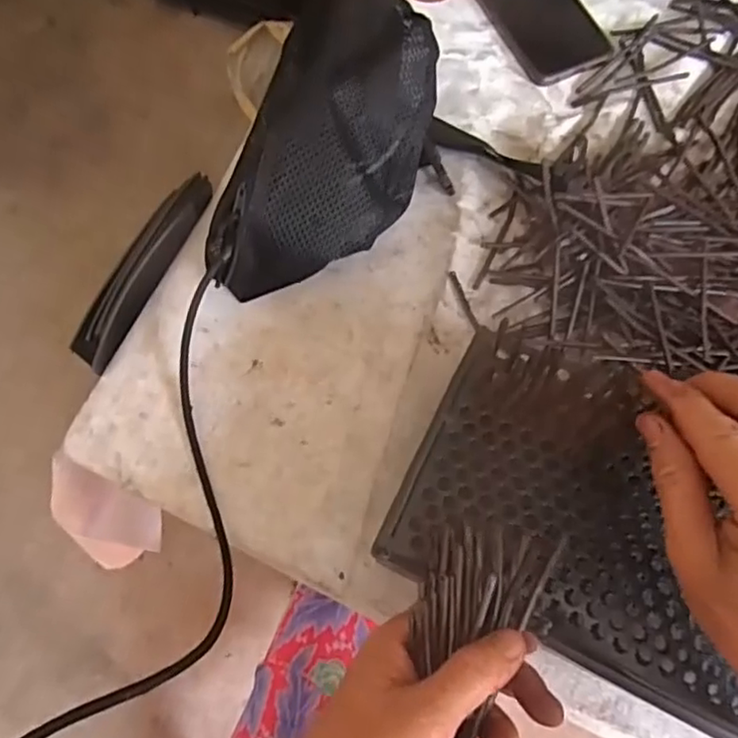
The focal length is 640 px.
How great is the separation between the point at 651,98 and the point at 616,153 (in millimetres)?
65

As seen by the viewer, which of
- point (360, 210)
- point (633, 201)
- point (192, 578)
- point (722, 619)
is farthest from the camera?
point (192, 578)

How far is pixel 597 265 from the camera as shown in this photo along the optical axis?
45.9 cm

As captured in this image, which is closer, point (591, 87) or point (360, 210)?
point (360, 210)

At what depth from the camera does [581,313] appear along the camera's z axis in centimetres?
45.4

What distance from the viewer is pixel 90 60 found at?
4.226 ft

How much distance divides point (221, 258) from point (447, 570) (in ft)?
0.809

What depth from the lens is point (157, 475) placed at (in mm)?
412

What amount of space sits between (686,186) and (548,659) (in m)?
0.363

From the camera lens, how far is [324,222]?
0.429 meters

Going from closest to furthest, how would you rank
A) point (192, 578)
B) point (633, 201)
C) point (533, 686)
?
point (533, 686) < point (633, 201) < point (192, 578)

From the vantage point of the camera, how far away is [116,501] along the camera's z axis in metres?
0.520

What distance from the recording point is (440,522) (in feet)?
1.102

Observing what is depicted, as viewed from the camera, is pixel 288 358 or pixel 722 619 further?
pixel 288 358

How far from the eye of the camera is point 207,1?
4.280 feet

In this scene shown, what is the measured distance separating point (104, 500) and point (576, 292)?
397 mm

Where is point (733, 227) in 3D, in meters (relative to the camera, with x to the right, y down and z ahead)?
(0.268, -0.104, 0.474)

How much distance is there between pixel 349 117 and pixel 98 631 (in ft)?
2.810

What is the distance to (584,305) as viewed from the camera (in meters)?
0.454

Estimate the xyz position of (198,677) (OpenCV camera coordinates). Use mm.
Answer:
(-248, 449, 934)

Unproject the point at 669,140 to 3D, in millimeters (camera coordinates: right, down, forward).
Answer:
(240, -184, 513)

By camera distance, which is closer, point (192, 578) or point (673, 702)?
point (673, 702)

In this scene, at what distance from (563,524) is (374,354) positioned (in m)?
0.174
